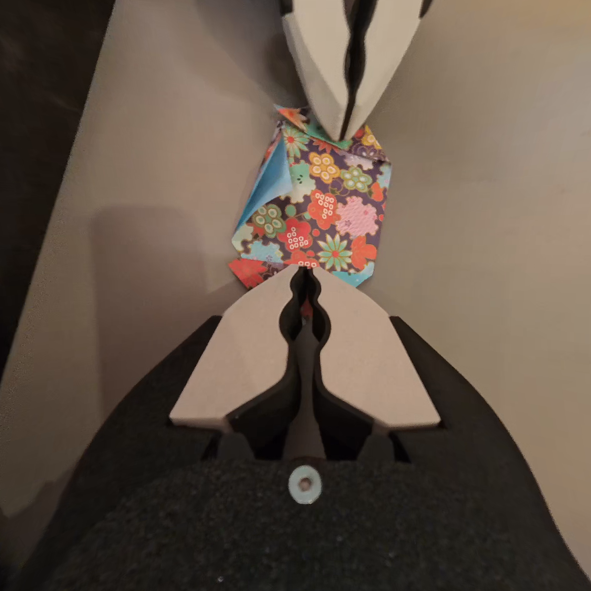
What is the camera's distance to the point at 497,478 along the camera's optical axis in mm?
52

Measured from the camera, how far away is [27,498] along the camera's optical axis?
0.406 feet

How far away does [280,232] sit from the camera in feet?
0.483

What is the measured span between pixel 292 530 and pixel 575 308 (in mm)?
202

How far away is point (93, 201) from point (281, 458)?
0.156m

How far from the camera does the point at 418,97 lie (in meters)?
0.165

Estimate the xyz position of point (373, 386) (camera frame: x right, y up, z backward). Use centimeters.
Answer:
(2.0, -2.3, -7.1)

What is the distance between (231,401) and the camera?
6.8 centimetres

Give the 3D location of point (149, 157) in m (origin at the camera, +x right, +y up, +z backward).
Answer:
(-0.075, 0.072, -0.147)

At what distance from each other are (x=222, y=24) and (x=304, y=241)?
5.38 inches

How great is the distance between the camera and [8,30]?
138 millimetres

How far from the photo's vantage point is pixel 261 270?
0.144 meters

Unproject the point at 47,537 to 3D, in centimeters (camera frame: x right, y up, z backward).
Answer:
(-4.1, -4.0, -4.9)

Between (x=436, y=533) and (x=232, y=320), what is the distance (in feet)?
0.236

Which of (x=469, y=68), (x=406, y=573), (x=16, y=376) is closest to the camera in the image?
(x=406, y=573)

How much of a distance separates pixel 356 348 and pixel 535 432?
0.462ft

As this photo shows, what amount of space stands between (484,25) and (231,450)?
0.279m

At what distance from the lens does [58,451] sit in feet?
0.417

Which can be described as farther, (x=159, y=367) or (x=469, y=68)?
(x=469, y=68)

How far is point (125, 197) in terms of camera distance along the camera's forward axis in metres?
0.144

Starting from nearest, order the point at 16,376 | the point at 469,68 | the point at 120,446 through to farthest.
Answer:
the point at 120,446
the point at 16,376
the point at 469,68

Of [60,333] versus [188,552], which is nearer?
[188,552]

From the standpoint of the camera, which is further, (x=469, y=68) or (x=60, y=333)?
(x=469, y=68)
